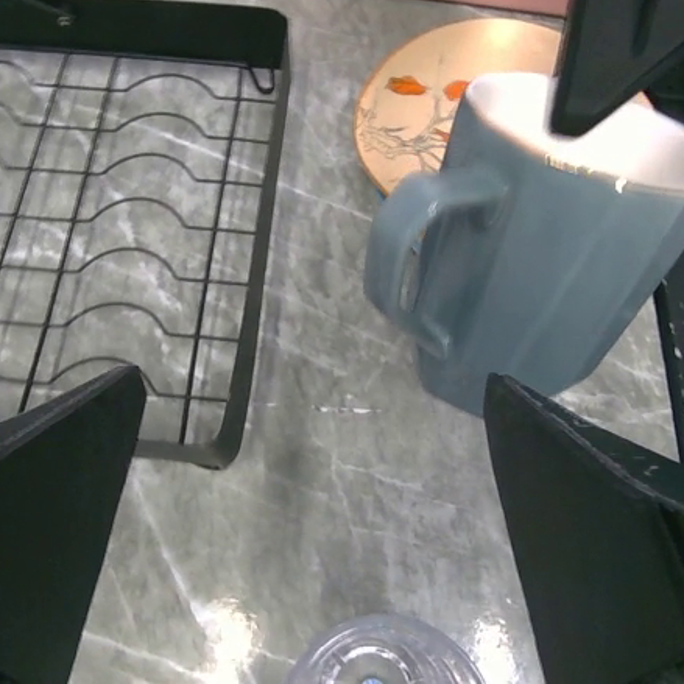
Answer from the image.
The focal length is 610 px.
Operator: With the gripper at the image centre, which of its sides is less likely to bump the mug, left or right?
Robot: left
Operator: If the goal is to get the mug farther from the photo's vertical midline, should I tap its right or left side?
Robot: left
